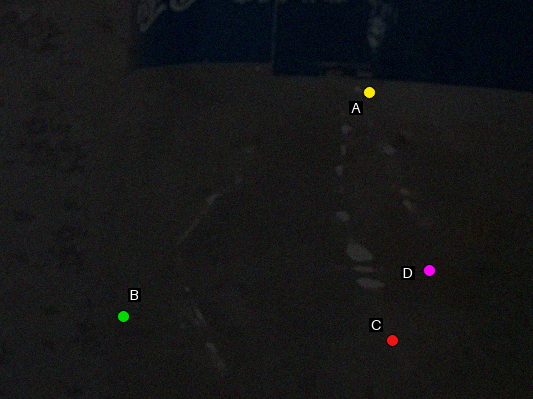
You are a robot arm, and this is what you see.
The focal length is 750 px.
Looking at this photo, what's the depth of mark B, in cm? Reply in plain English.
That's 8.0 centimeters.

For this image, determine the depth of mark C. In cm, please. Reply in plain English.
Close to 6.7 centimeters.

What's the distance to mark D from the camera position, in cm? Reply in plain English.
The camera is 6.7 centimeters from mark D.

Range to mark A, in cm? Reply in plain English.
Mark A sits about 6.9 centimeters away.

